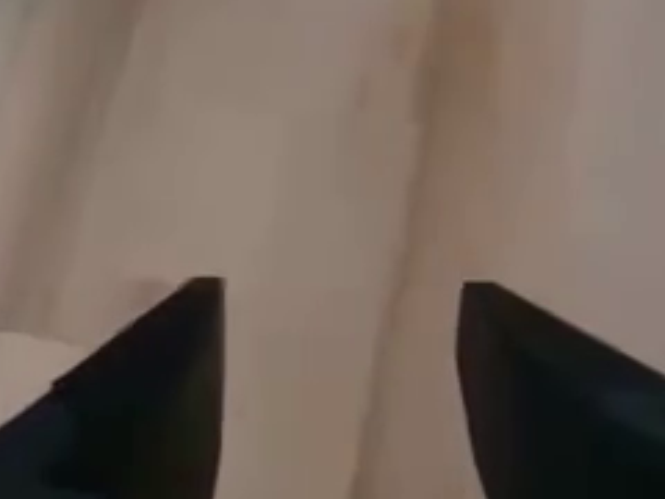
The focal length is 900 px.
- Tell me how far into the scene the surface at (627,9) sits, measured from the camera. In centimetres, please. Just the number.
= 27.8
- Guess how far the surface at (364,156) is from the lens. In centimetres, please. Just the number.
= 28.9
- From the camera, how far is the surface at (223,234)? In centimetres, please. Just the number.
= 29.5
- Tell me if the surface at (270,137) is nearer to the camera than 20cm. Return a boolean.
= false
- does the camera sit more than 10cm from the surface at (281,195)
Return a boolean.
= true
